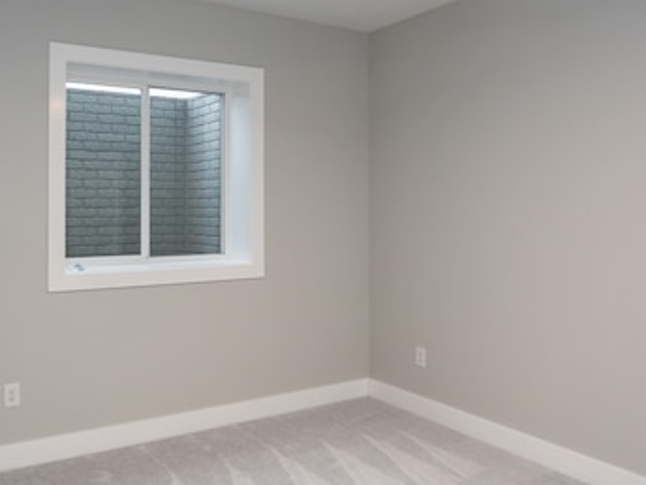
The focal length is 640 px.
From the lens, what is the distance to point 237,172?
4.02 meters

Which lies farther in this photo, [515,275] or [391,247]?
[391,247]

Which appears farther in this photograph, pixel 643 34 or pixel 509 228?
pixel 509 228

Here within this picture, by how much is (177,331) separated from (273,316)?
66 cm

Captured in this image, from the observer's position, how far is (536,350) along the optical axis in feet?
11.2

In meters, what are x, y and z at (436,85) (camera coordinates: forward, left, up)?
(3.90, -0.68, 0.95)

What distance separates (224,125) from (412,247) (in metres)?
1.43

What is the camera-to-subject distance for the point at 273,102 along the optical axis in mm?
3974

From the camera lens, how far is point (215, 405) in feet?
12.4

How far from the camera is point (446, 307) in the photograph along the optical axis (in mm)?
3885

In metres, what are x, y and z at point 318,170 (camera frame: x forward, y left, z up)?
(4.20, 0.04, 0.48)

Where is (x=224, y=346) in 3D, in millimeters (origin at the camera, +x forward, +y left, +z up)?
(3828, 604, -631)

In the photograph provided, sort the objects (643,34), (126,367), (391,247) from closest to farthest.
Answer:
1. (643,34)
2. (126,367)
3. (391,247)

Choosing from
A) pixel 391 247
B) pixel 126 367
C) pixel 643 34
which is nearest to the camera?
pixel 643 34

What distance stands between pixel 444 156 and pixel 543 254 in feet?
2.85

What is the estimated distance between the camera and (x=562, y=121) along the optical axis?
10.6 ft

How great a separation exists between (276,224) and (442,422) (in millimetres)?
1557

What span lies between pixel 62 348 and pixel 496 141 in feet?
8.47

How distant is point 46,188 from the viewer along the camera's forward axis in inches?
124

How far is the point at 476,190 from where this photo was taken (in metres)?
3.68

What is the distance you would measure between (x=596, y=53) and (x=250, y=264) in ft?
7.14

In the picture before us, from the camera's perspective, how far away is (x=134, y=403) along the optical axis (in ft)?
11.4
